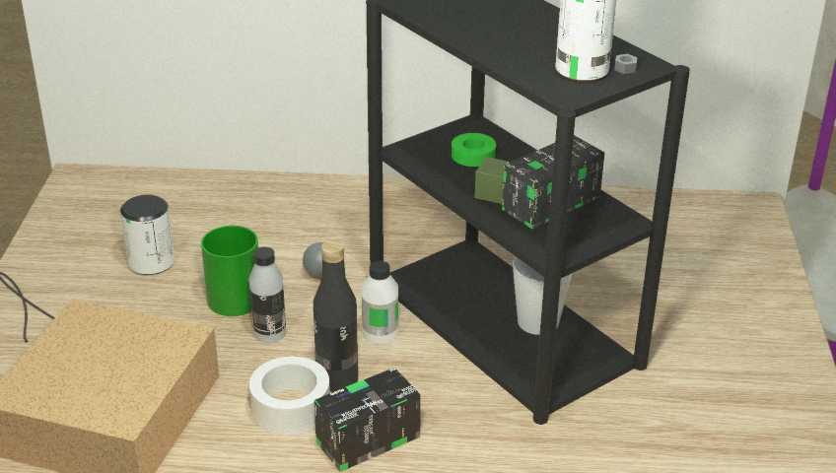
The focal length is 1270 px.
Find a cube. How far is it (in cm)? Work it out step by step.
Position in the image: (490, 180)
Edge pixels: (487, 200), (493, 158)
Size in the image = sqrt((493 - 487)^2 + (200 - 158)^2) = 42 px
Real size ≈ 5.9 cm
Depth = focal length * real size / size in the image = 1270 * 5.9 / 42 = 178.4 cm
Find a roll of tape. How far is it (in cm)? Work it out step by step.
Position in the image: (284, 380)
Edge pixels: (250, 396), (321, 396)
Size in the image = 321 - 250 = 71 px
Real size ≈ 9.6 cm
Depth = focal length * real size / size in the image = 1270 * 9.6 / 71 = 171.7 cm
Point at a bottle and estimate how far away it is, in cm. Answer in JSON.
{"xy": [380, 304], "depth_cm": 184.4}
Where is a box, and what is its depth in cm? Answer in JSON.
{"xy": [536, 181], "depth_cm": 165.9}
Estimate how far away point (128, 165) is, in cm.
229.8
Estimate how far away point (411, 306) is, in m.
1.94
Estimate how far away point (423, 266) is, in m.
2.03
